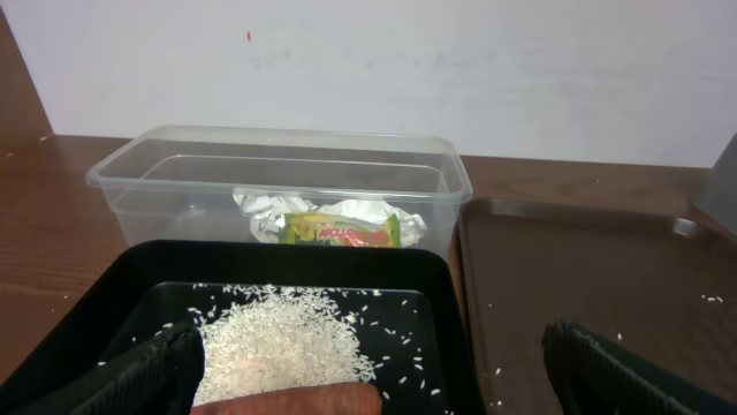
Operator: Is the gripper currently to the right of the printed wrapper @ (340,234), so that it must move left? (yes/no)
Robot: Yes
Operator: how far ahead along the gripper direction is the printed wrapper @ (340,234)
Robot: Approximately 23.4 centimeters
